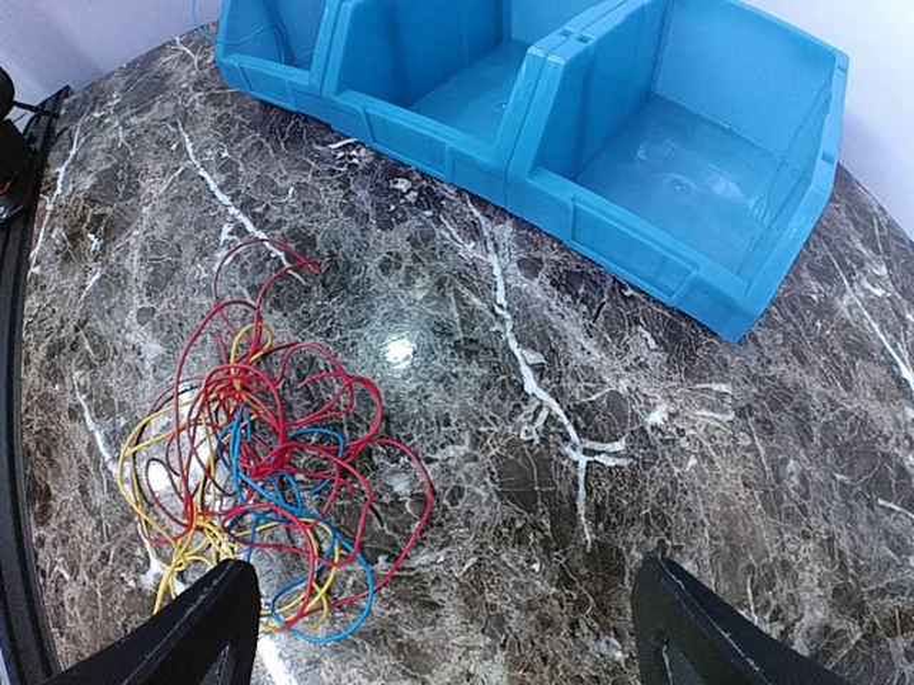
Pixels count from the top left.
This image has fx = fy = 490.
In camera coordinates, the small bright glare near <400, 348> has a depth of 10.6 in.
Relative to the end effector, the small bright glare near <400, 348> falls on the left.
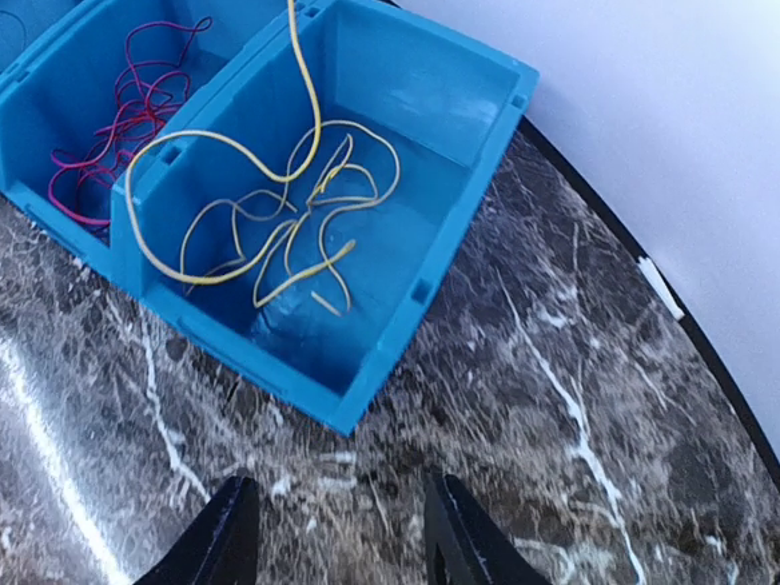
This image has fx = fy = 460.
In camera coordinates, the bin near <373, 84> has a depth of 13.1 in.
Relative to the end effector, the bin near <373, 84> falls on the right.
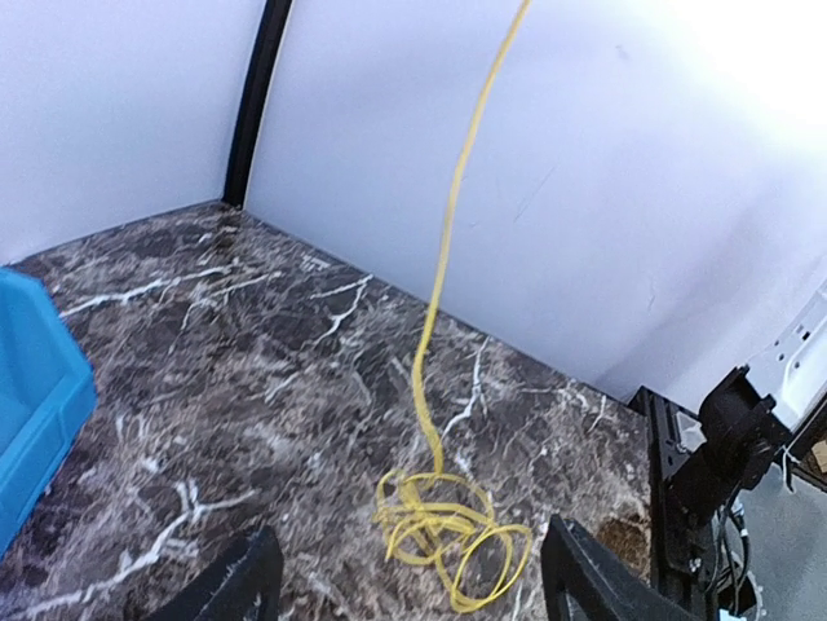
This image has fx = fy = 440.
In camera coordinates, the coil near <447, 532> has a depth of 11.5 in.
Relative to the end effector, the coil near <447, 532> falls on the right.
